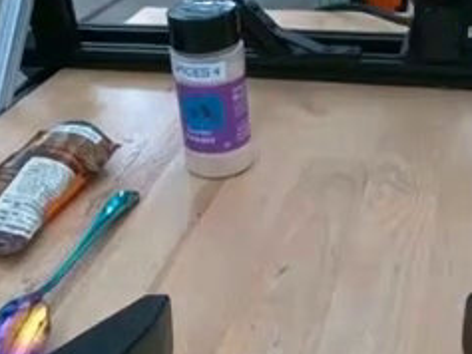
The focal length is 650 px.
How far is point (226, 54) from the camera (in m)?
0.397
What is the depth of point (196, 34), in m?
0.387
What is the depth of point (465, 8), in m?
0.510
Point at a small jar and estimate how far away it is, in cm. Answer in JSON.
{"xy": [204, 24], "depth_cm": 38.5}
